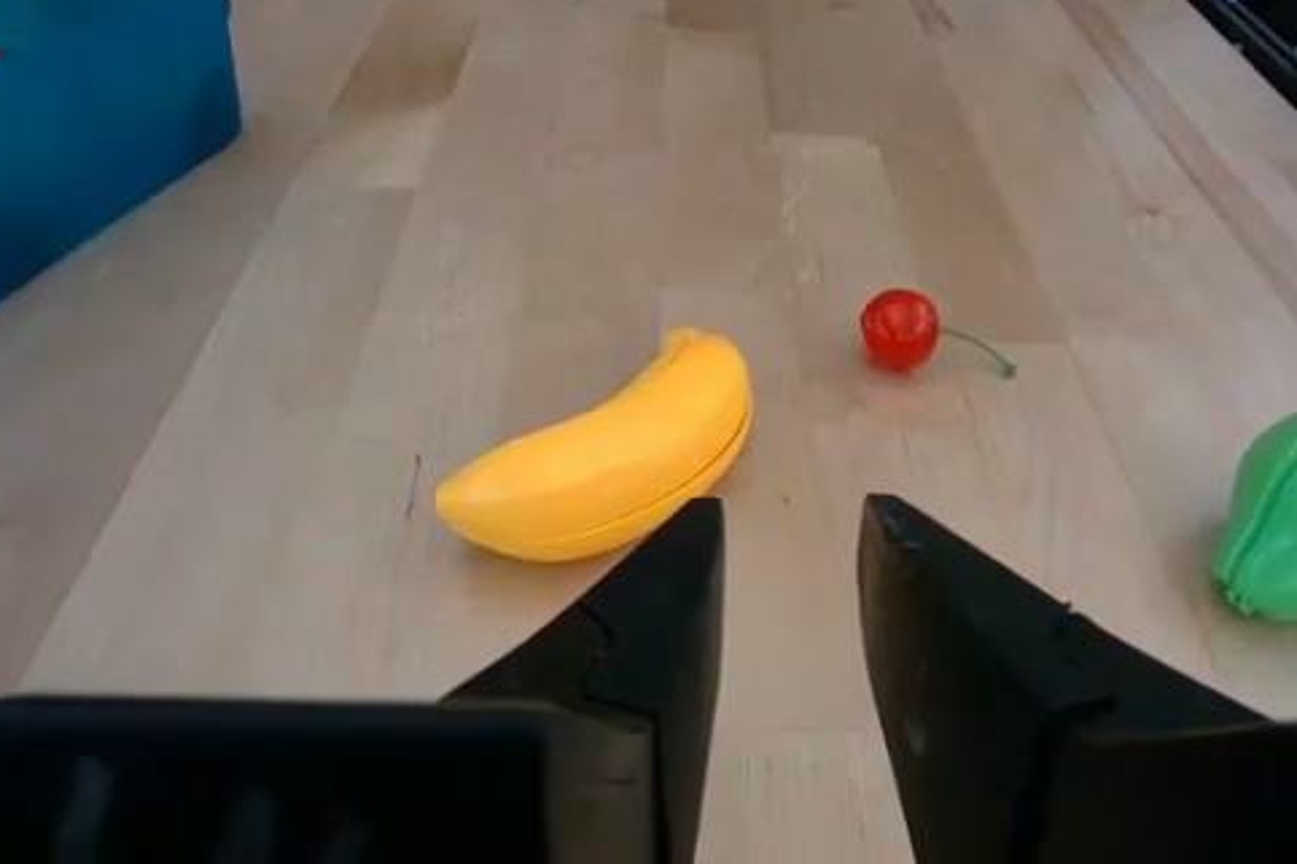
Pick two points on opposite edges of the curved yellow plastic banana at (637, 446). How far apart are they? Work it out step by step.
Actual span ≈ 8.4 cm
Edges: (482, 548), (750, 374)
Span in the image = √((750 - 482)² + (548 - 374)²) = 320 px
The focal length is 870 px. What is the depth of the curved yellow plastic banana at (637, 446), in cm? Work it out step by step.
Distance = focal length × actual span / span in the image = 870 × 8.4 / 320 = 22.8 cm
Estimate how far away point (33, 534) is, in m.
0.216
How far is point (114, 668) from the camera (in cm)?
19.4
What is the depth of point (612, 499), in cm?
21.2
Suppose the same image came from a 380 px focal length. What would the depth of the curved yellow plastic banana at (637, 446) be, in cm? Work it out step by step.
Distance = focal length × actual span / span in the image = 380 × 8.4 / 320 = 10.0 cm
